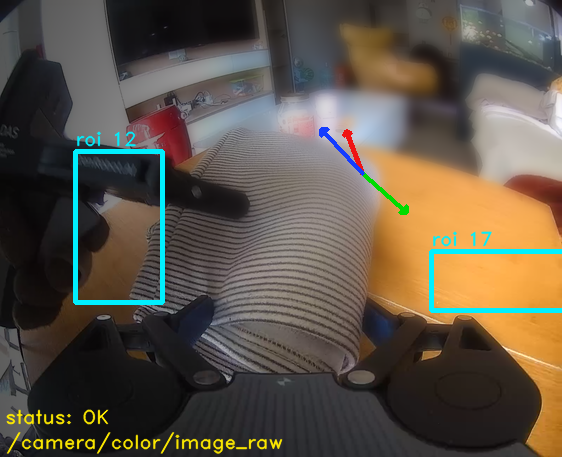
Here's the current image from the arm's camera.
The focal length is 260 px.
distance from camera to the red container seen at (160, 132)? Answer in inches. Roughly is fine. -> 34
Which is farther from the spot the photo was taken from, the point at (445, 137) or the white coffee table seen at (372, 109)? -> point at (445, 137)
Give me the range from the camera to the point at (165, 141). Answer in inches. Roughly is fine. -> 35
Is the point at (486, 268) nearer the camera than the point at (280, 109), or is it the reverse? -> point at (486, 268)
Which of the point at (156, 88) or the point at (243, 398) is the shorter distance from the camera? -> point at (243, 398)
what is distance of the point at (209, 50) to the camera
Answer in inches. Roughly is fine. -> 77
